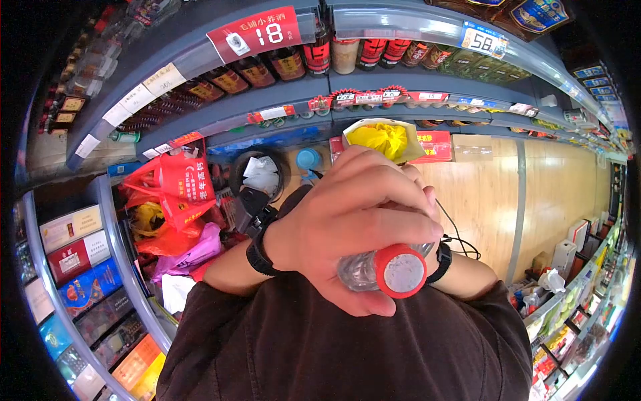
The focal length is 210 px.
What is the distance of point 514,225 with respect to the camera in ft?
4.92

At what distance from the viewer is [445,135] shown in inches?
41.01

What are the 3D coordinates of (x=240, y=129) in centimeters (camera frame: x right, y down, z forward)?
(-40.4, -35.2, 85.4)

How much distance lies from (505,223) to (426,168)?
1132 mm

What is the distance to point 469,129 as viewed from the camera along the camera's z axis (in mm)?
1199

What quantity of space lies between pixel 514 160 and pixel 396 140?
64.86 inches

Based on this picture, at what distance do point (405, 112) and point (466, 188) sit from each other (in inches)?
40.60

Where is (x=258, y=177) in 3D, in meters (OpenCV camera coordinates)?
(-0.443, -0.180, 1.265)

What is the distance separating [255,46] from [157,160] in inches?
30.27

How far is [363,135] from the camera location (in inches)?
32.54

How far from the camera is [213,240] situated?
76.5 centimetres

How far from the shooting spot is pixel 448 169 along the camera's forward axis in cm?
141.3

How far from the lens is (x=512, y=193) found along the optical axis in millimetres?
1439

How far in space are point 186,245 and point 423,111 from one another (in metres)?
1.22

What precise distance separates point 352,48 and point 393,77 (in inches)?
7.07

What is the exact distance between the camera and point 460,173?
4.604 ft

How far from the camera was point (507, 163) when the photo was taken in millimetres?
1353

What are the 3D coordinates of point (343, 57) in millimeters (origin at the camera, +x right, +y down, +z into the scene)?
(38, -343, 389)
